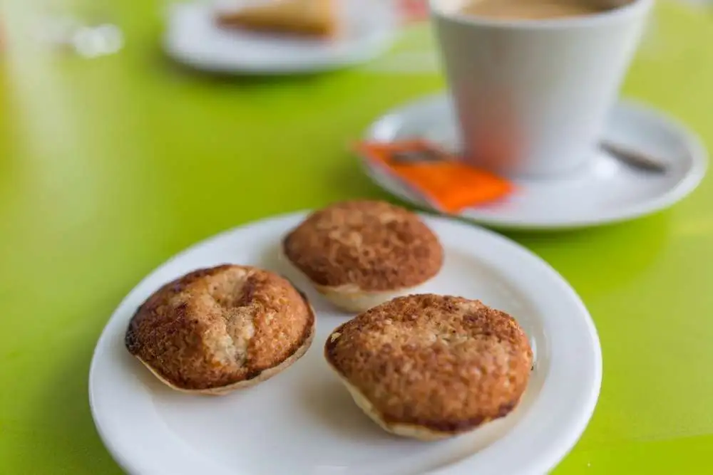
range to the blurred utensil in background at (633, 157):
45.8 centimetres
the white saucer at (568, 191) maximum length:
14.2 centimetres
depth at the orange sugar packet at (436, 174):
44.7 centimetres
